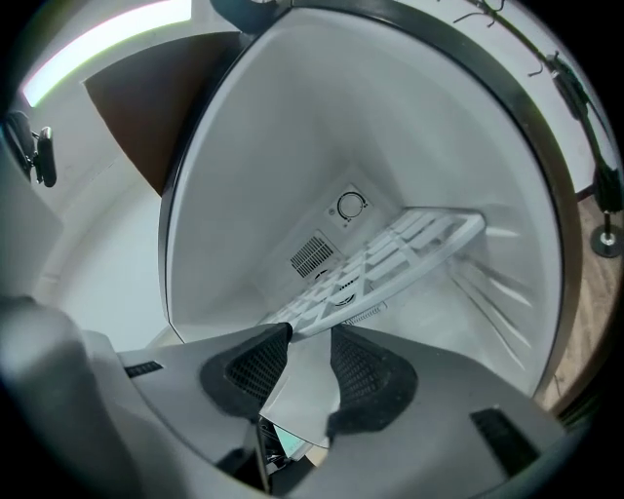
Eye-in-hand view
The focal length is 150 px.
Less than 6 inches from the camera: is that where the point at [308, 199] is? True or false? false
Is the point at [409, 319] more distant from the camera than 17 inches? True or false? false
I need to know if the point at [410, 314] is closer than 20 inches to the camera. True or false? true
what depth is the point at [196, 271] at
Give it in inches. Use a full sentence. The point at [196, 271] lies at roughly 5.1 inches from the camera.
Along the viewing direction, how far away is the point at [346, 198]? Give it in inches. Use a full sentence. Looking through the camera, the point at [346, 198] is about 8.6 inches away.
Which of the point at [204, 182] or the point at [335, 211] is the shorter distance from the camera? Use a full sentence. Weighing the point at [204, 182] against the point at [335, 211] for camera distance, the nearer is the point at [204, 182].
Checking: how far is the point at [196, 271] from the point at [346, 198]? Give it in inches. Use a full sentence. The point at [196, 271] and the point at [346, 198] are 8.7 inches apart.
